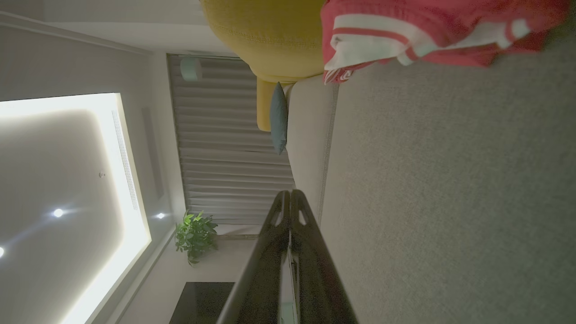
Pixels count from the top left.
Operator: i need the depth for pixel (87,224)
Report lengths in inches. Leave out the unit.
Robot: 97.9
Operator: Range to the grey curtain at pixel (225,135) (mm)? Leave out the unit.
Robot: 3884
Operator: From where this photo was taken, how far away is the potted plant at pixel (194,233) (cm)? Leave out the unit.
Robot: 350.6
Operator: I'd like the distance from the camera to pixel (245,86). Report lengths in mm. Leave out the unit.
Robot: 3603
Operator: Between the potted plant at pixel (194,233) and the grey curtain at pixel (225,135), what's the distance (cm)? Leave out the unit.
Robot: 172.0
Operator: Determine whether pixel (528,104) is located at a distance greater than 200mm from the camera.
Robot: no
